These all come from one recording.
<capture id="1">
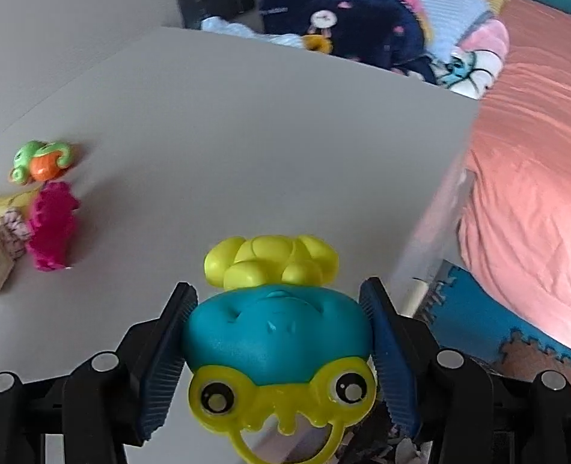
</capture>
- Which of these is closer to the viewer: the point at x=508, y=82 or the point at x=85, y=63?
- the point at x=85, y=63
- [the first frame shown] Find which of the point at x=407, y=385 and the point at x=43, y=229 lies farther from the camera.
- the point at x=43, y=229
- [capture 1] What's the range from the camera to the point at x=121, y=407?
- 6.8 centimetres
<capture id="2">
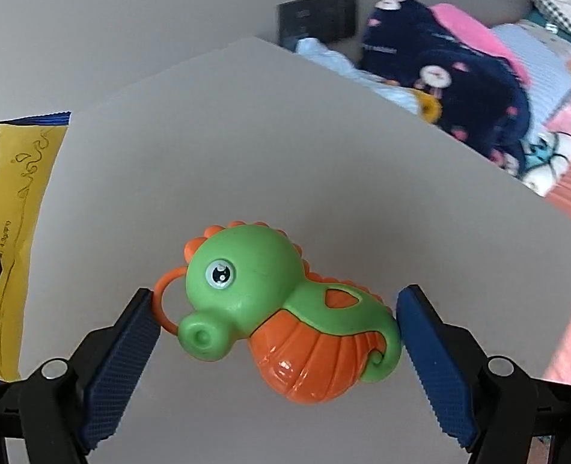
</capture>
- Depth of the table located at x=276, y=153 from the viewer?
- 29.8 centimetres
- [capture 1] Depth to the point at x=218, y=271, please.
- 11.8 centimetres
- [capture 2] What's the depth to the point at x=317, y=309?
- 9.8 centimetres
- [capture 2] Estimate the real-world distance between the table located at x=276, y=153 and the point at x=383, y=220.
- 10.5 centimetres
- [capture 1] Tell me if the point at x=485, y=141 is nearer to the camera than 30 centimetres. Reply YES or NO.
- NO
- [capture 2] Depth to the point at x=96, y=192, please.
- 27.2 centimetres
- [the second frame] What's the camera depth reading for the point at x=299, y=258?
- 10.8 centimetres
